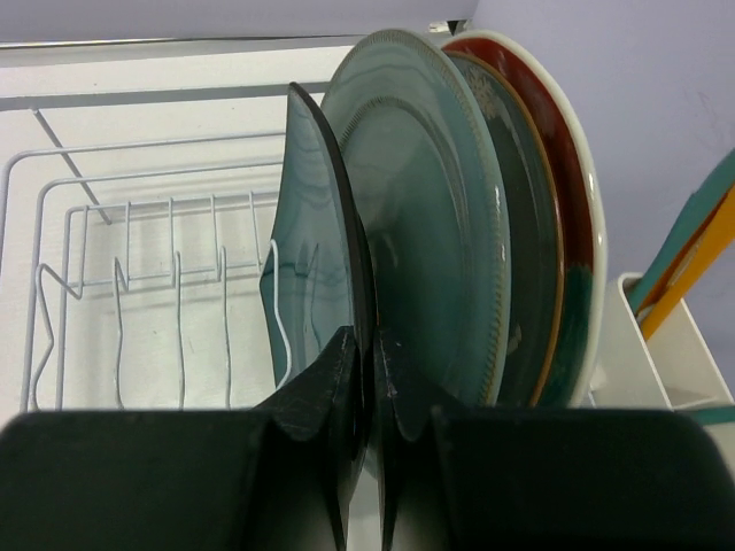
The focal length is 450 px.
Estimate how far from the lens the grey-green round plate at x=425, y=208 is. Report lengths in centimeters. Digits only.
17.8
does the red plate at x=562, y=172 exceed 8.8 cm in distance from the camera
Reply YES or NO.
YES.
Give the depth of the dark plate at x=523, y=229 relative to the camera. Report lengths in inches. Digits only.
5.9
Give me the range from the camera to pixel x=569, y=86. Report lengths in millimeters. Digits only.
375
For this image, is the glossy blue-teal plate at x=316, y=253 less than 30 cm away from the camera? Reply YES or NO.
YES.
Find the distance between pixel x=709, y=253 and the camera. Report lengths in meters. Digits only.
0.204
